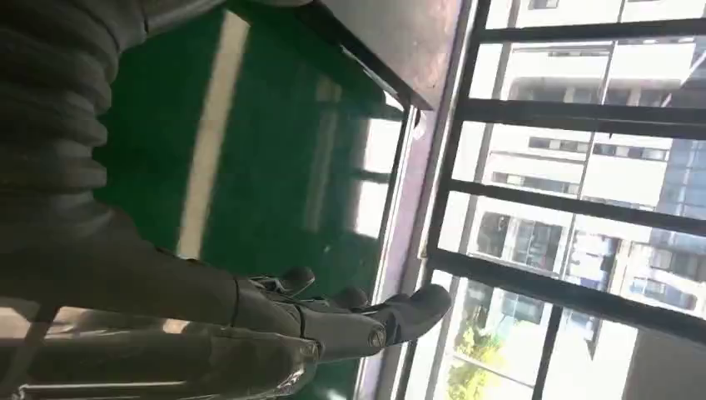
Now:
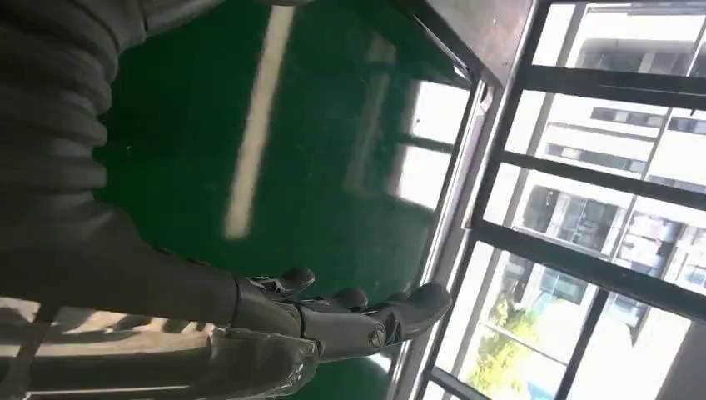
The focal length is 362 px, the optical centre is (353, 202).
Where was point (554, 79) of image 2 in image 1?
[491, 110]
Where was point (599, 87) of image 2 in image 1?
[532, 116]
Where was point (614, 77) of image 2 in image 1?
[544, 106]
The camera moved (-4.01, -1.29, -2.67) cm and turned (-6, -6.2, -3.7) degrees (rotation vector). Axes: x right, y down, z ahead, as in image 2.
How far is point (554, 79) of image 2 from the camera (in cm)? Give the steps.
Match in image 1: (491, 110)
Lens distortion: small
With the camera's turn undone = (491, 110) rotated by (6, 6.2, 3.7) degrees = (551, 74)
Disparity in y = 74 − 79 = -5 px, too small to triangulate
Estimated depth ≈ 230.7 cm
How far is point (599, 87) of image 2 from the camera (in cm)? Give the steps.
Match in image 1: (532, 116)
Lens distortion: small
With the camera's turn undone = (532, 116) rotated by (6, 6.2, 3.7) degrees = (597, 82)
Disparity in y = 82 − 87 = -5 px, too small to triangulate
Estimated depth ≈ 217.9 cm
